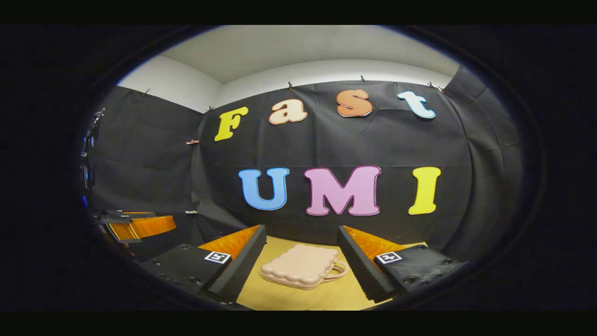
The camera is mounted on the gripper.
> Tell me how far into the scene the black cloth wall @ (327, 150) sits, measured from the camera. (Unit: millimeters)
768 millimetres.
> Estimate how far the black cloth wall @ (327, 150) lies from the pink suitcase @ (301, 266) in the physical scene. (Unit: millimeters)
643 millimetres.
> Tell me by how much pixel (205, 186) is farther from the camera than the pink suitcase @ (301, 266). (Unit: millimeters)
520 millimetres.
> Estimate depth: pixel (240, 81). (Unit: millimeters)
1811 millimetres.
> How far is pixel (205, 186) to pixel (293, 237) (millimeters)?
785 millimetres.
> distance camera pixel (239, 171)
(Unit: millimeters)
915 millimetres.
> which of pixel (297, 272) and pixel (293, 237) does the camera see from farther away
Pixel (293, 237).
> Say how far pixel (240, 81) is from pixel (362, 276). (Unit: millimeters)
2634 millimetres.
